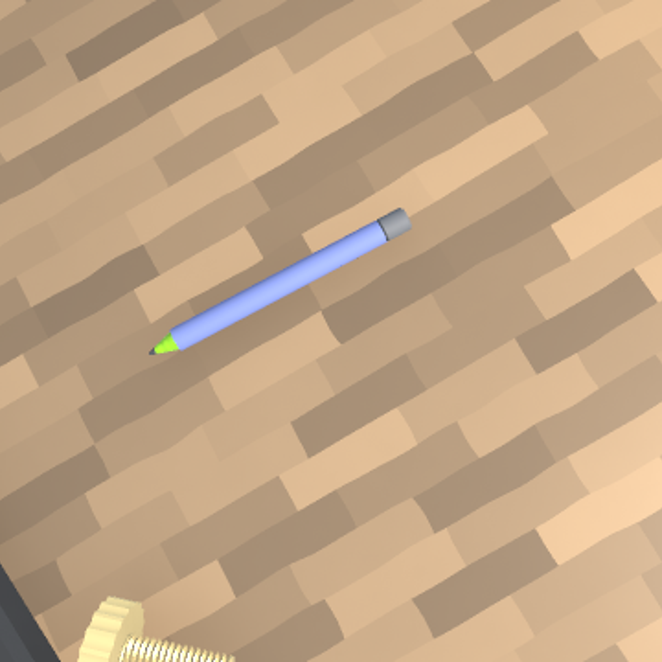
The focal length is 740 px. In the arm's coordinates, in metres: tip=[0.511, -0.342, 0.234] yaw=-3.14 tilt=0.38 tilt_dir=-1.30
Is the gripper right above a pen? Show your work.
Pen: at (285, 282)
Spot straight below the gripper: (360, 509)
Gap right in the image: about -0.030 m
Gap up in the image: about 0.093 m
Image right, in the arm's axes = (cos(yaw), sin(yaw)) = (cos(-3.14), sin(-3.14)) = (-1.000, -0.002)
Image up, in the arm's axes = (-sin(yaw), cos(yaw)) = (0.002, -1.000)
Move = gap right * image right + gap up * image up = -0.030 * (-1.000, -0.002) + 0.093 * (0.002, -1.000) = (0.030, -0.093) m
New position = tip + move = (0.511, -0.342) + (0.030, -0.093) = (0.541, -0.435) m
Length of the move = sqrt(0.030^2 + (-0.093)^2) = 0.098 m
Lined up (within 0.02 m)? 0.098 >= 0.02, so no
